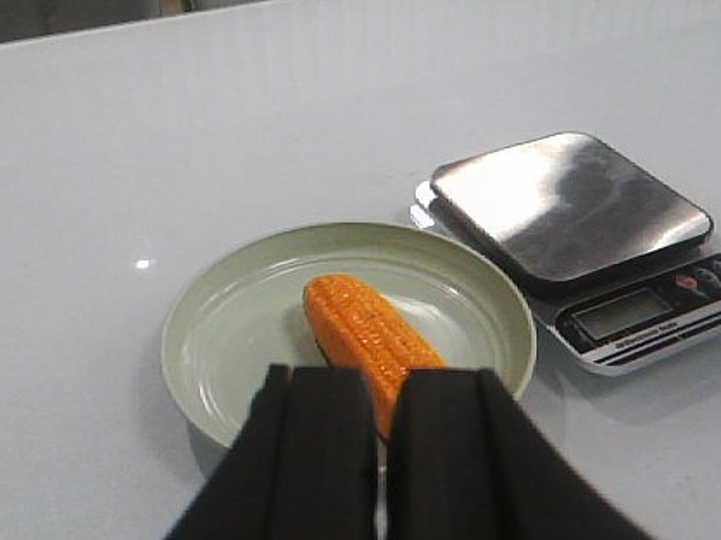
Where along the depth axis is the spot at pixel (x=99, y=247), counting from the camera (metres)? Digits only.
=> 0.576
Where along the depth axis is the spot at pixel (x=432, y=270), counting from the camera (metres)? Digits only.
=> 0.520
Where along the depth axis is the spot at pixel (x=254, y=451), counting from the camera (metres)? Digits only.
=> 0.094
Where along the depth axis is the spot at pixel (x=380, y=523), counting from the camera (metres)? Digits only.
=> 0.278
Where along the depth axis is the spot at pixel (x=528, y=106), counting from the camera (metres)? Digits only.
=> 0.731
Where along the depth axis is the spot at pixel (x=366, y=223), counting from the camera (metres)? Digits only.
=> 0.532
